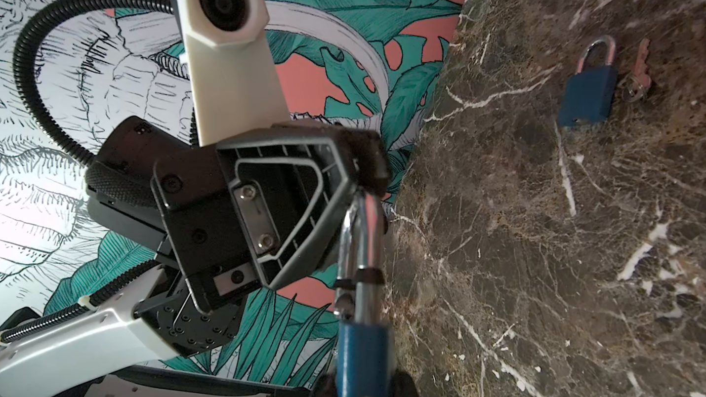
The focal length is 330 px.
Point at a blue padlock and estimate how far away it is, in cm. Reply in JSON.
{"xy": [588, 92], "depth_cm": 24.4}
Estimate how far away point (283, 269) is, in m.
0.127
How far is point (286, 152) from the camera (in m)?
0.113
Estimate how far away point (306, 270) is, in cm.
13.3
